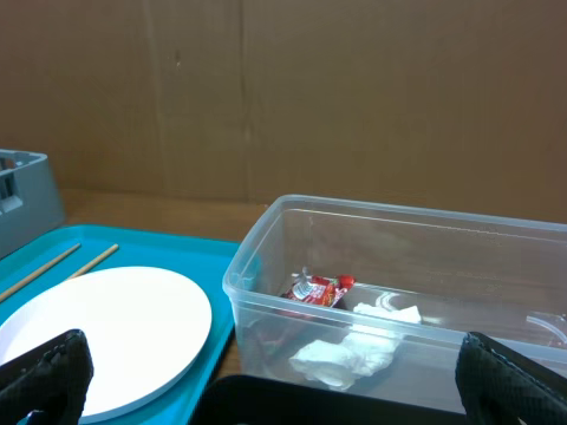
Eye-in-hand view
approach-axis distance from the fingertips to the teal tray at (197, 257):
34.0 cm
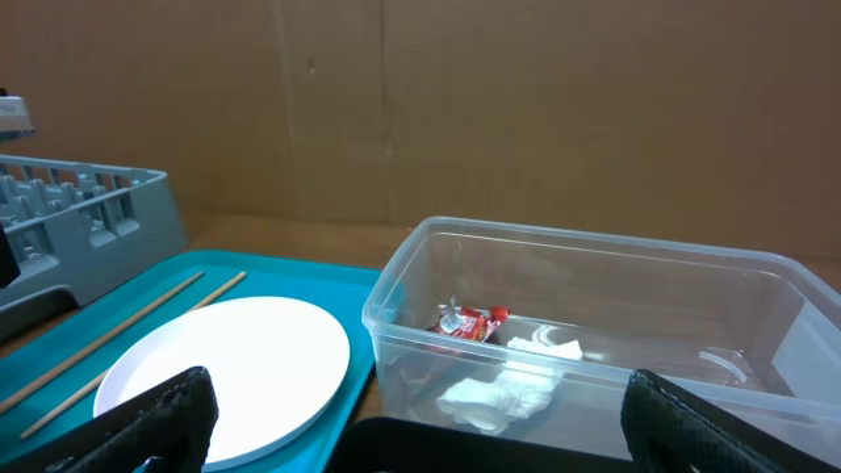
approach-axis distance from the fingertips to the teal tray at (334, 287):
34.0 cm
